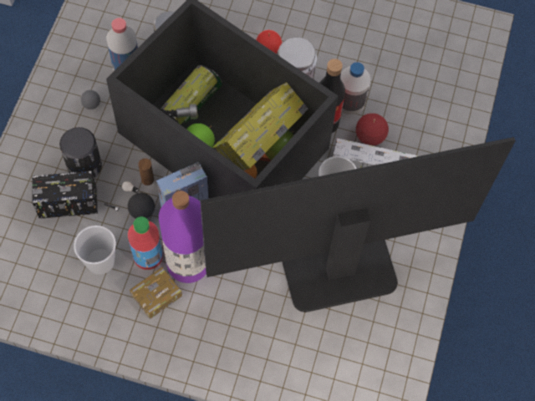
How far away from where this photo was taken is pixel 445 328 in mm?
2886

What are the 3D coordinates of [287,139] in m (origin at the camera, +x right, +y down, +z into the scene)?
(0.043, -0.128, 2.082)

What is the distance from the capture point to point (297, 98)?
204.4 cm

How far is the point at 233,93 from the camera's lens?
222.7 cm

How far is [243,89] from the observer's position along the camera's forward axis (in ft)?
7.240

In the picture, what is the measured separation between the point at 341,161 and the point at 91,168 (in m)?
0.520

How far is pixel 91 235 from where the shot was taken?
2.009 m

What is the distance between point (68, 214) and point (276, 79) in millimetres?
513

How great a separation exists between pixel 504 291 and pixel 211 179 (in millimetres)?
1268

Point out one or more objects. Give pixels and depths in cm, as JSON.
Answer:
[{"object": "ball", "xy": [140, 205], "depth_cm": 204.7}, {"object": "cylinder", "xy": [146, 171], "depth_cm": 206.9}]

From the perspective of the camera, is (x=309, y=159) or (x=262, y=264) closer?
(x=262, y=264)

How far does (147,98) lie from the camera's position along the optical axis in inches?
85.20

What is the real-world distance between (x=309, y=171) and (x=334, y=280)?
0.256 m

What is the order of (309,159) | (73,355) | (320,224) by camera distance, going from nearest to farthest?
(320,224) < (73,355) < (309,159)

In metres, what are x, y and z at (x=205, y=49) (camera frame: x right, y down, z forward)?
(-0.136, -0.329, 2.184)

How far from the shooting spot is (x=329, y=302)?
2.016 m

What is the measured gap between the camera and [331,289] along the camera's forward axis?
202.8cm
